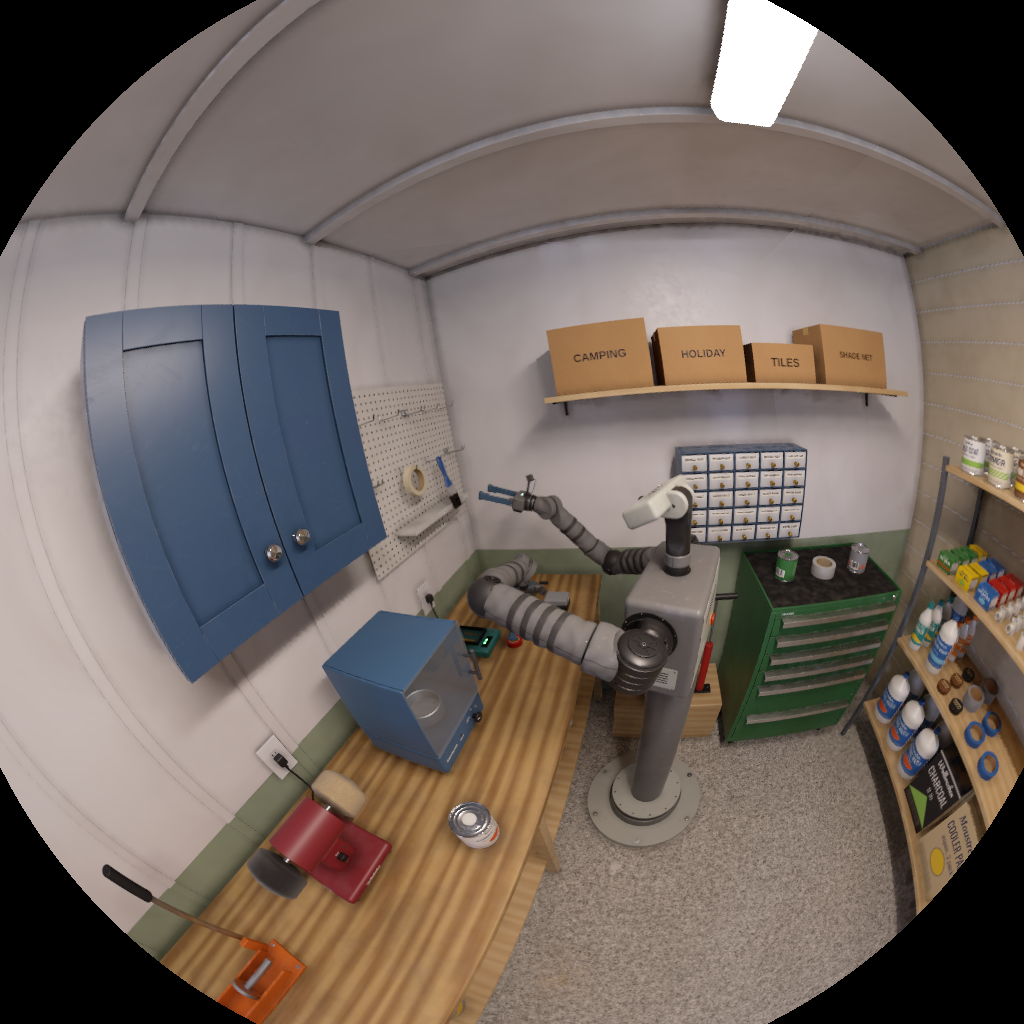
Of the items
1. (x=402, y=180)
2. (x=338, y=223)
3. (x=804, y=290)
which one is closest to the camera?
(x=402, y=180)

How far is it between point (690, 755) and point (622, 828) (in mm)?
544

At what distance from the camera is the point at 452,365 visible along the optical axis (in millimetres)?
1506

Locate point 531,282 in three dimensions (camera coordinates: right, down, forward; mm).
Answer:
(84, -987, 1256)

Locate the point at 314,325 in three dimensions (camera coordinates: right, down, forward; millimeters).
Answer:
(-443, -418, 606)

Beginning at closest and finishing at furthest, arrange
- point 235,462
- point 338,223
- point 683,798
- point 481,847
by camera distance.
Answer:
1. point 235,462
2. point 481,847
3. point 338,223
4. point 683,798

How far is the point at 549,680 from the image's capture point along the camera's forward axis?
1021 millimetres

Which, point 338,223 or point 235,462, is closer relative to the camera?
point 235,462

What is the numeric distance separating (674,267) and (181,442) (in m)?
1.631

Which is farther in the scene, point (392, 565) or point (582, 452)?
point (582, 452)

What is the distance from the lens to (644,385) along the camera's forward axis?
104.2 cm

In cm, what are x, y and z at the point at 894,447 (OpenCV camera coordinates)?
(184.2, -31.1, 89.3)

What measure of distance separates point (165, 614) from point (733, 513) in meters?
1.670

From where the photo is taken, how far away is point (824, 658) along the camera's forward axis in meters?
0.904

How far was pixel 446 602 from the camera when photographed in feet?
4.955

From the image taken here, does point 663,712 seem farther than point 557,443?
No

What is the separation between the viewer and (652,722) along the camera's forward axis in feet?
2.836

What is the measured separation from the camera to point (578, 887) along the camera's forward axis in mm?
784

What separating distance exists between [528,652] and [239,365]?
119.4 centimetres

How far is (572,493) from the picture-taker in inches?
60.96

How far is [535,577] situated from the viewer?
1682mm

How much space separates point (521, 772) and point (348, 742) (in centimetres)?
55.1

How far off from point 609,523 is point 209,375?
1.524 meters
